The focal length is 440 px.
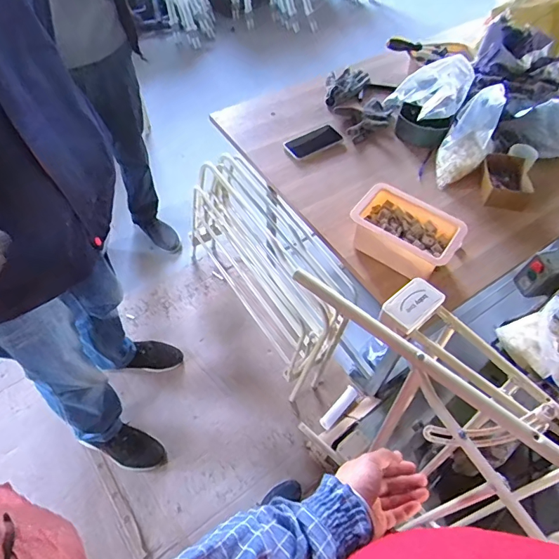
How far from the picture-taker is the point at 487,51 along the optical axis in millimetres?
1156

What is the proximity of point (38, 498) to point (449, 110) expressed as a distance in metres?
1.554

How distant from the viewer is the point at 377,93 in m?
1.264

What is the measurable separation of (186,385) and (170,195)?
2.522 feet

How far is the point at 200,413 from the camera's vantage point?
4.719 feet

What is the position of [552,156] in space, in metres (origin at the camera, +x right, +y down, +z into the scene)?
(0.690, -0.312, 1.107)

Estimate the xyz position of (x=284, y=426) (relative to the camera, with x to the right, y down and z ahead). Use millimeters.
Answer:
(17, 481, 1431)

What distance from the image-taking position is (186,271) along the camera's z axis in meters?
1.745

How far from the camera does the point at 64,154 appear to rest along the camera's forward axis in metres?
0.641

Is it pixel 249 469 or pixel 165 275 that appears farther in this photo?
pixel 165 275

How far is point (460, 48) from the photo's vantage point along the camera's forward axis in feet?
4.069

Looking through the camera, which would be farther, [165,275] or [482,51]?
[165,275]

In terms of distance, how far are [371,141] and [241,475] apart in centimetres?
103.8

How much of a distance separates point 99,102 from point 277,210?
0.564 metres

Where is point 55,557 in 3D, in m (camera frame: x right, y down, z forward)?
(-0.327, 0.406, 0.638)

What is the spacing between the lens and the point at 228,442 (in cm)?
140.1

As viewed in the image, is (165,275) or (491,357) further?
(165,275)

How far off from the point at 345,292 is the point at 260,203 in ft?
1.289

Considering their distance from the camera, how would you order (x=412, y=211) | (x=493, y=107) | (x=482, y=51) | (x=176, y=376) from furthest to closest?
1. (x=176, y=376)
2. (x=482, y=51)
3. (x=493, y=107)
4. (x=412, y=211)

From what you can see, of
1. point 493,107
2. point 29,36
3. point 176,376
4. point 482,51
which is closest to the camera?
point 29,36

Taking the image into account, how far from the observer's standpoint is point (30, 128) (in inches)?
22.63

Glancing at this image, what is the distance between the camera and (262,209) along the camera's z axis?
1367mm

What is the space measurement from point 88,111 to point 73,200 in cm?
15.6
